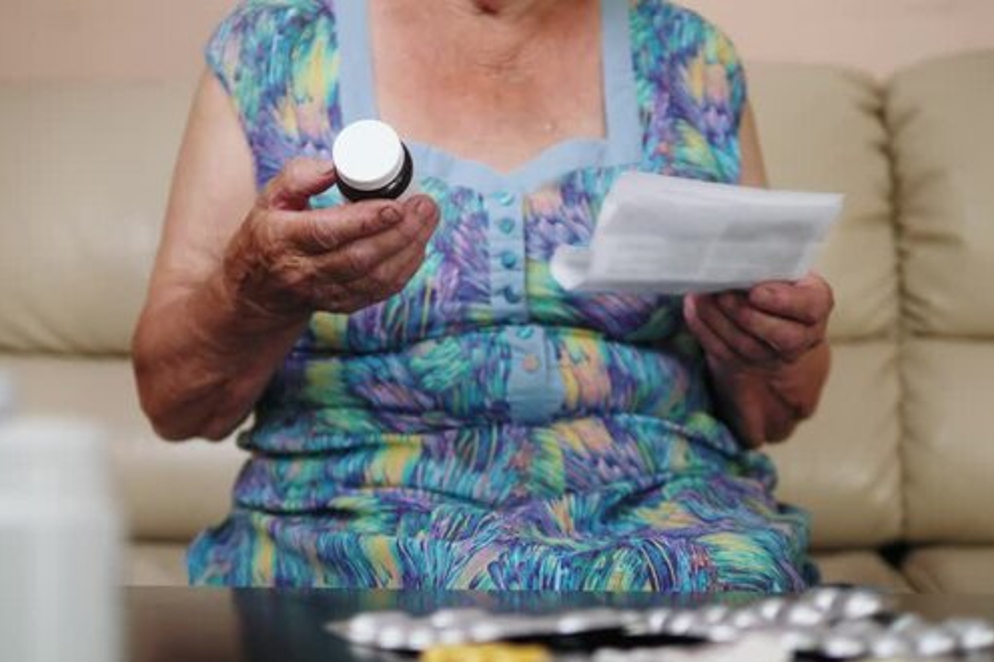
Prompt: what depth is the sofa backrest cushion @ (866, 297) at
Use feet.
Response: Roughly 11.4 feet

